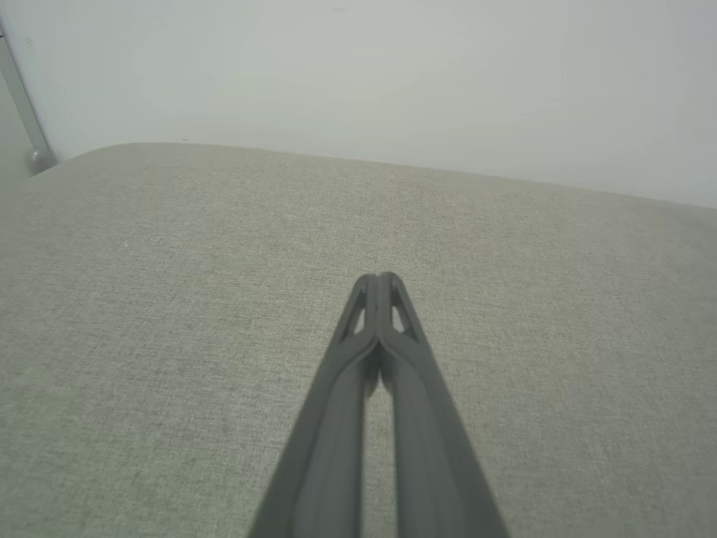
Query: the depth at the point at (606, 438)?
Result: 0.186 m.
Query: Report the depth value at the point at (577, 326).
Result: 0.242 m.
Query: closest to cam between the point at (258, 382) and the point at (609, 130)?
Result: The point at (258, 382).
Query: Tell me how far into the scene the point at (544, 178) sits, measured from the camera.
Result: 0.642 m.
